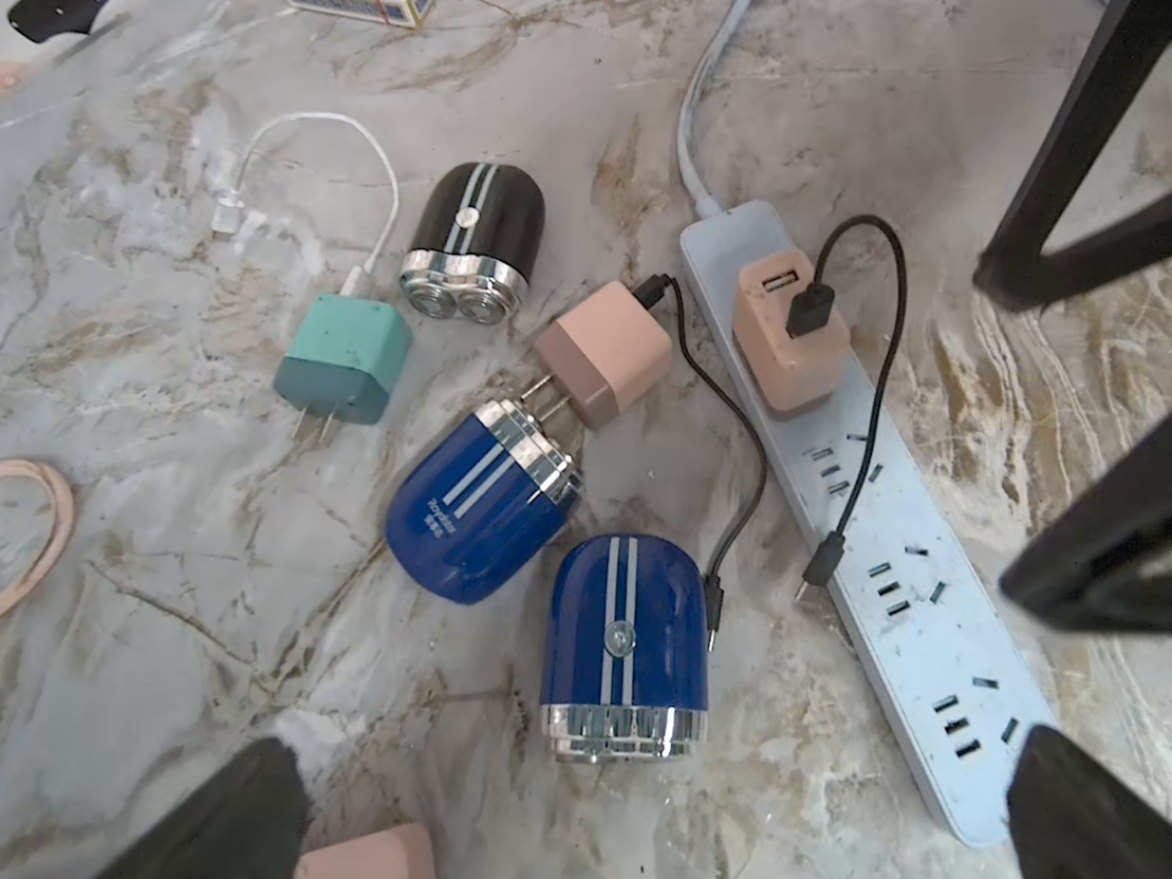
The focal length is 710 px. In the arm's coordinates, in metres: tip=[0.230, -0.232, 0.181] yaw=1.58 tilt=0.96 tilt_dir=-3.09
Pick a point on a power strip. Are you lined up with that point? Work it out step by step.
Power strip: at (960, 697)
Spot straight below the gripper: (688, 771)
Gap right in the picture ~ 0.086 m
Gap up in the picture ~ 0.018 m
Picture right, in the arm's axes = (cos(yaw), sin(yaw)) = (cos(1.58), sin(1.58)) = (-0.009, 1.000)
Picture up, in the arm's axes = (-sin(yaw), cos(yaw)) = (-1.000, -0.009)
Move = gap right * picture right + gap up * picture up = 0.086 * (-0.009, 1.000) + 0.018 * (-1.000, -0.009) = (-0.019, 0.086) m
New position = tip + move = (0.230, -0.232) + (-0.019, 0.086) = (0.211, -0.146) m
Length of the move = sqrt((-0.019)**2 + 0.086**2) = 0.088 m
Lined up (within 0.02 m)? 0.088 >= 0.02, so no
